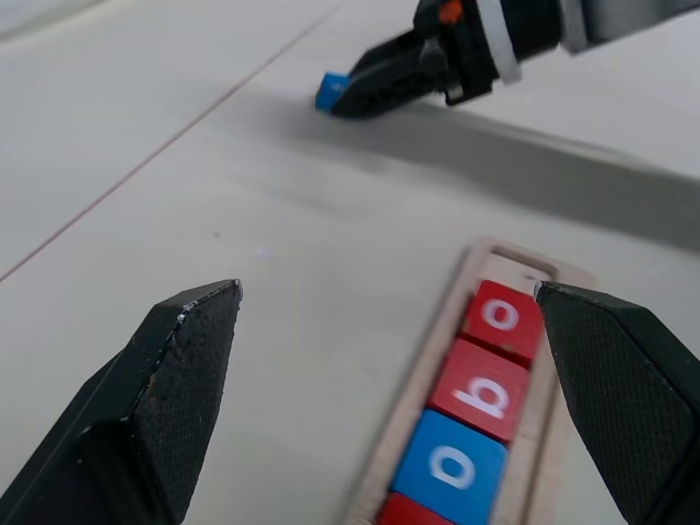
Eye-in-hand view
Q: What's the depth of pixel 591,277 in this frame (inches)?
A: 8.0 in
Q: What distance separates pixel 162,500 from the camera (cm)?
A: 6.5 cm
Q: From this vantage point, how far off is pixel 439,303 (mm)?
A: 196 mm
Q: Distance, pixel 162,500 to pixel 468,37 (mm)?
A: 231 mm
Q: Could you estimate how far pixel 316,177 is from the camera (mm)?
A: 243 mm
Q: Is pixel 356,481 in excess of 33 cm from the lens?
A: no
